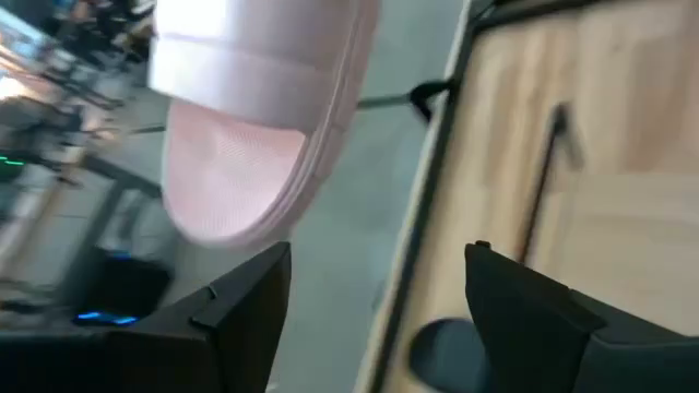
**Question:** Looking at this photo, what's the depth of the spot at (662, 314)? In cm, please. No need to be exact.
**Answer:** That's 33 cm.

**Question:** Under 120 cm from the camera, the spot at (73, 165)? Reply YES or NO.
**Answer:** NO

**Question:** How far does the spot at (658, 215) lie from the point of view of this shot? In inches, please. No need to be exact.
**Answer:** It's about 14 in away.

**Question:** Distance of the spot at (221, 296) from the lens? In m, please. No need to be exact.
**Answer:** Around 0.07 m.

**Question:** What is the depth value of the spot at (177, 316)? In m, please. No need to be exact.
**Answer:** About 0.06 m.

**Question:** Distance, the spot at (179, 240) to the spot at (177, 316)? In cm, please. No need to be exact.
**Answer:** Approximately 313 cm.

